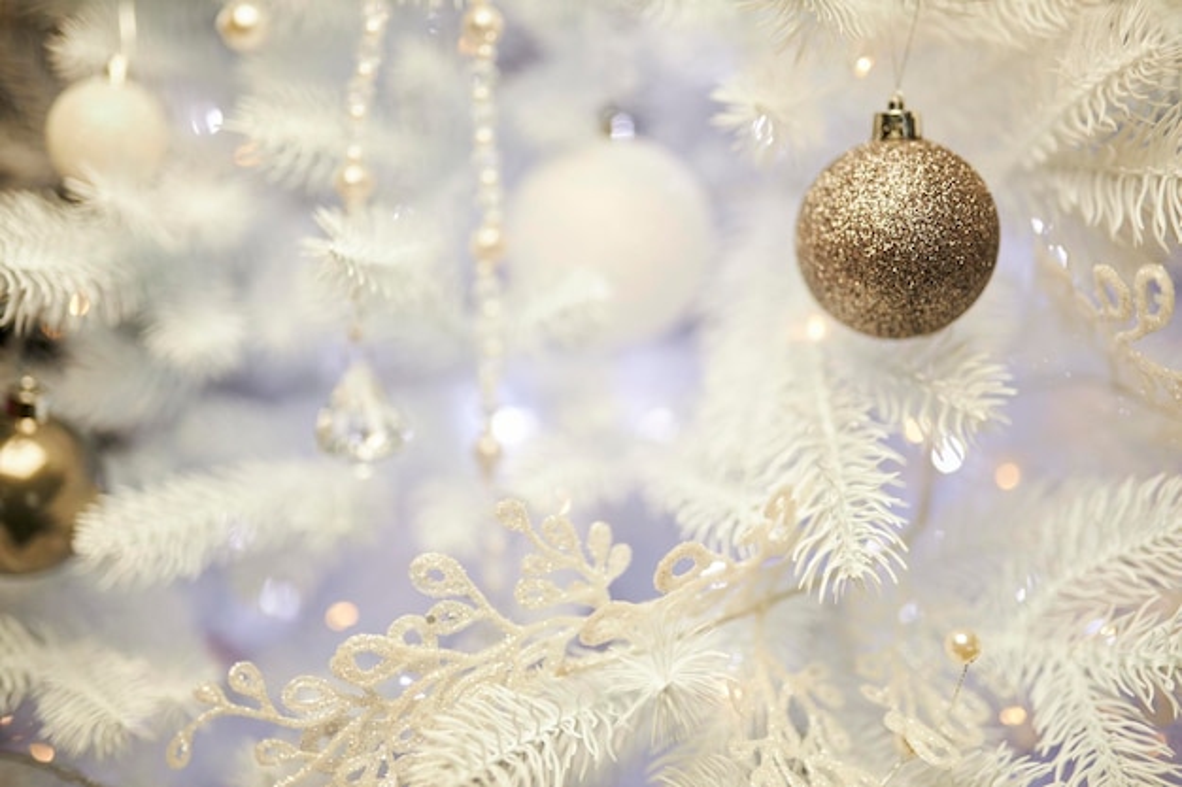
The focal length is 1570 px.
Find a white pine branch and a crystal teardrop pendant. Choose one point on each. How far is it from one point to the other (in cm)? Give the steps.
White pine branch: pixel (784, 435), depth ~ 48.1 cm
Crystal teardrop pendant: pixel (359, 419), depth ~ 56.6 cm
Offset across the image ~ 14.3 cm
Depth offset = 56.6 - 48.1 = 8.5 cm
Total distance = sqrt(offset across the image**2 + depth offset**2) = sqrt(14.3**2 + 8.5**2) = 16.6 cm
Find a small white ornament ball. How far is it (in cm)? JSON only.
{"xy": [616, 233], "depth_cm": 58.7}
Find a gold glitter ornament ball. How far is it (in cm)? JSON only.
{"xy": [897, 233], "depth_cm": 44.9}
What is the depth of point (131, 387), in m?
0.60
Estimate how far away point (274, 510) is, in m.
0.56
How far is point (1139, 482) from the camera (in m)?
0.46
